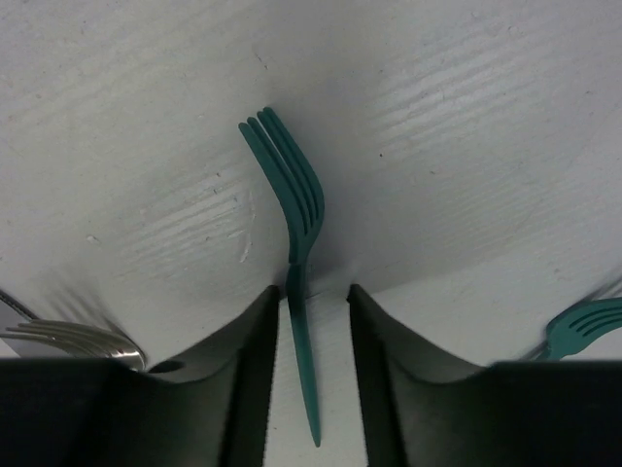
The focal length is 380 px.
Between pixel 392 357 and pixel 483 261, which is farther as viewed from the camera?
pixel 483 261

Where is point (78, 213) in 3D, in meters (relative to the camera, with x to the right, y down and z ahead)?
(-0.083, -0.009, 0.131)

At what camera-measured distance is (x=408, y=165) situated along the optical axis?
122mm

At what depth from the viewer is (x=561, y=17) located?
10.0 cm

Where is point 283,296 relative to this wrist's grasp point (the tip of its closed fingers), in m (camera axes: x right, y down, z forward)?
(-0.013, 0.005, 0.002)

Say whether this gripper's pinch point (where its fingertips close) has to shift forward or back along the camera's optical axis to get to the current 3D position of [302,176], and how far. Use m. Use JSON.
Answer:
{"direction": "back", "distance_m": 0.030}

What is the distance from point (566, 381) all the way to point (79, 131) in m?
0.134

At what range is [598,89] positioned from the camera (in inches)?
4.32

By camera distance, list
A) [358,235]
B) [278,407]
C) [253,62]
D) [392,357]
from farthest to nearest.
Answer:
[278,407] → [358,235] → [253,62] → [392,357]

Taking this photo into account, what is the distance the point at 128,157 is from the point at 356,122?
7.2cm

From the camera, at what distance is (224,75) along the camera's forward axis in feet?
0.352

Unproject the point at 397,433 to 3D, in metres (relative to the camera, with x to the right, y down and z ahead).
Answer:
(0.013, 0.032, 0.063)

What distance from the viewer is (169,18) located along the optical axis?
3.93 inches

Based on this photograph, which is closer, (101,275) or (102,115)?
(102,115)

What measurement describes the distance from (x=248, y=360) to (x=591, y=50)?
12.2 centimetres

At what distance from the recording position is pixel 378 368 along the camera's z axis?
0.272ft

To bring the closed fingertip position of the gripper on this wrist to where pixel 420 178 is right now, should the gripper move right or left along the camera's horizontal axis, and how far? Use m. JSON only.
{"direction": "right", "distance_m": 0.035}

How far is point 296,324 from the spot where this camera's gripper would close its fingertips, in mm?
20

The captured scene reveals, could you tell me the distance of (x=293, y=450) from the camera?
0.702ft

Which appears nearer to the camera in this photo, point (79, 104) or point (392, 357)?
point (392, 357)

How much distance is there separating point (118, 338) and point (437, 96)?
0.506ft

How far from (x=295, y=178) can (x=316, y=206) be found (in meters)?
0.013

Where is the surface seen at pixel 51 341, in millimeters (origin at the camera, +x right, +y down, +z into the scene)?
(-107, 41, 152)

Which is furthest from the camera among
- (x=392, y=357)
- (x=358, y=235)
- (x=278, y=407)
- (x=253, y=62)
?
(x=278, y=407)

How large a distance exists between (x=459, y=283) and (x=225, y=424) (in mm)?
111

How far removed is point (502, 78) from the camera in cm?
10.8

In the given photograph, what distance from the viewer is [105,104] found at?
0.111 metres
